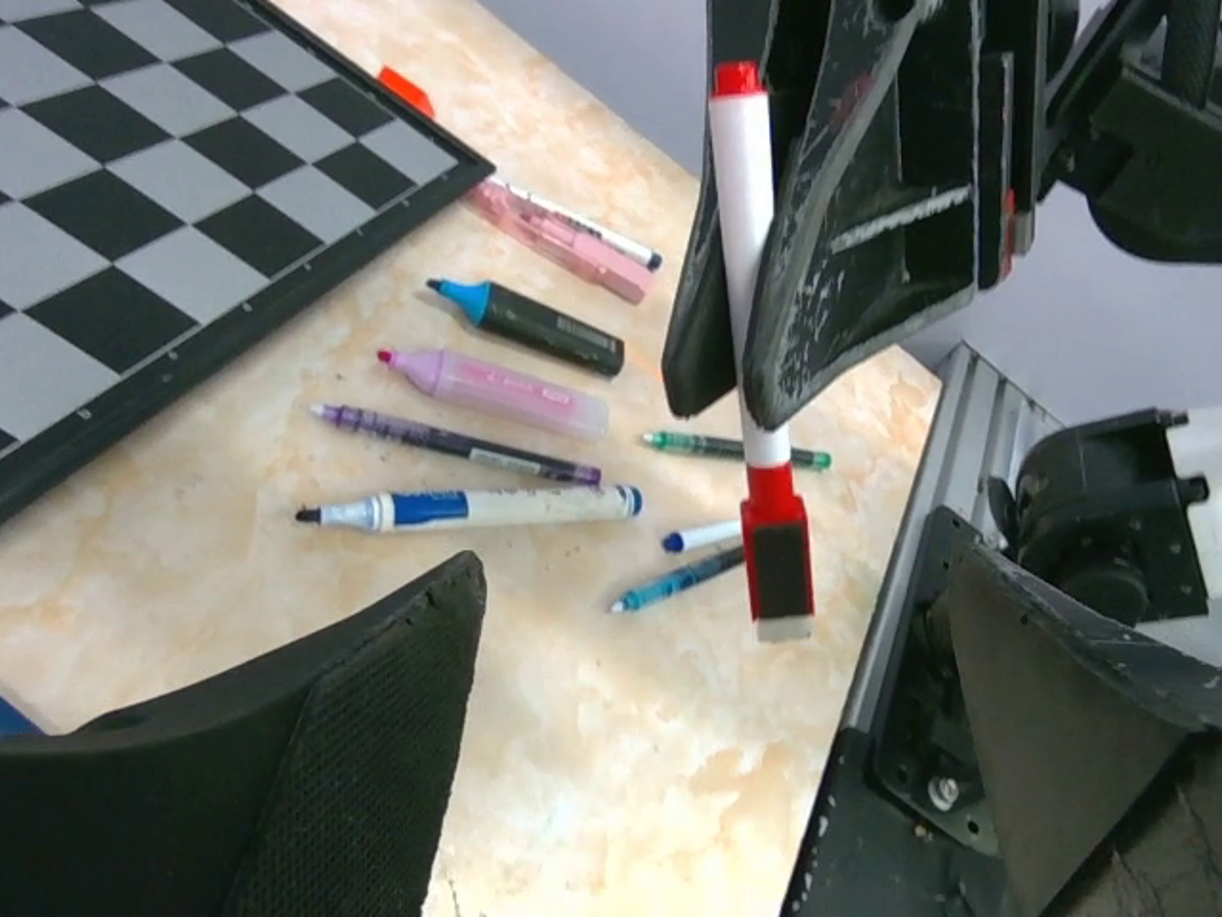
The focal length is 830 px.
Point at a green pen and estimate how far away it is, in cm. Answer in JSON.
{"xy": [688, 444], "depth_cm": 41.5}
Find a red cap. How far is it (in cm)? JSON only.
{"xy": [739, 71], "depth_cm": 13.9}
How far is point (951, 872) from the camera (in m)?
0.35
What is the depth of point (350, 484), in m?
0.31
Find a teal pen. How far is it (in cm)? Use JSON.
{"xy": [682, 577], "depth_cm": 36.0}
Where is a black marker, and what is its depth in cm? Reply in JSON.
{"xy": [497, 306], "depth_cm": 38.6}
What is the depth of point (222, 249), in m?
0.32
